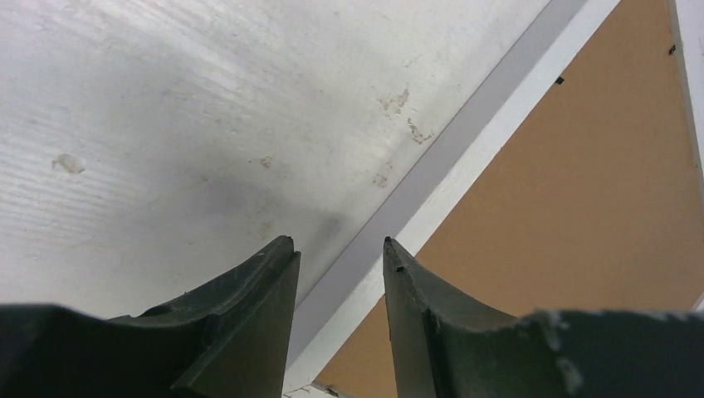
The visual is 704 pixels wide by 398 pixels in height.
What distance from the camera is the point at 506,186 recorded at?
21.5 centimetres

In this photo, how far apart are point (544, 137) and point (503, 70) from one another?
0.05 meters

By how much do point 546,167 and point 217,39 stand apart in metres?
0.20

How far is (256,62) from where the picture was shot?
0.15m

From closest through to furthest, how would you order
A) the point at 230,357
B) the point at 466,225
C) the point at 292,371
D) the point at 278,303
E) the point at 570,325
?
the point at 570,325, the point at 230,357, the point at 278,303, the point at 292,371, the point at 466,225

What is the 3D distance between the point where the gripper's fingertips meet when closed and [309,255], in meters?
0.04

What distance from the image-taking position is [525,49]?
7.85 inches

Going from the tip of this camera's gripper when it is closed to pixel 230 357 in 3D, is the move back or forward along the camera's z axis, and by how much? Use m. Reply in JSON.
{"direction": "back", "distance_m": 0.079}

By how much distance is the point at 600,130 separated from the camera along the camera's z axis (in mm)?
242

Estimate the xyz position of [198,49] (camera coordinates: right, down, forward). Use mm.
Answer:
(-58, -58, 135)

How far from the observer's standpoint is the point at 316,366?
190 millimetres

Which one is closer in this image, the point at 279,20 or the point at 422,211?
the point at 279,20

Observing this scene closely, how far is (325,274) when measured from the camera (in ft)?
0.63

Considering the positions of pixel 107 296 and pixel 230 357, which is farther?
pixel 107 296

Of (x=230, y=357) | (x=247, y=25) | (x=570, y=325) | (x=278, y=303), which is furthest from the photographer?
(x=247, y=25)

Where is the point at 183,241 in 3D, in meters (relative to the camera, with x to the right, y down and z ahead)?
(-0.072, 0.016, 0.153)

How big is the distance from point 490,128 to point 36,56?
19.3 cm

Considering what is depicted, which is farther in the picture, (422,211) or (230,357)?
(422,211)

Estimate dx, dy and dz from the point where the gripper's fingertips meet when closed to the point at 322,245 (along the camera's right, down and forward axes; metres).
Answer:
(-0.009, 0.004, 0.036)

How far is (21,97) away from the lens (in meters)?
0.12

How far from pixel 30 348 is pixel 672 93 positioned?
1.217 feet

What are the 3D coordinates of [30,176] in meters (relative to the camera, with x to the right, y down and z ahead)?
(-0.111, -0.010, 0.123)

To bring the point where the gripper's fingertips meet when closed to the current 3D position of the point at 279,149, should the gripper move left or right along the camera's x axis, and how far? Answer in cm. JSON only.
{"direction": "left", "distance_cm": 2.6}

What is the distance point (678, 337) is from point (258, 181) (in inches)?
5.85

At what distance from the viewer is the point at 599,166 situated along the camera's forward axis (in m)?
0.25

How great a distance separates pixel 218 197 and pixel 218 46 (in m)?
0.06

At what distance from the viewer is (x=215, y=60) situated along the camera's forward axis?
13.9cm
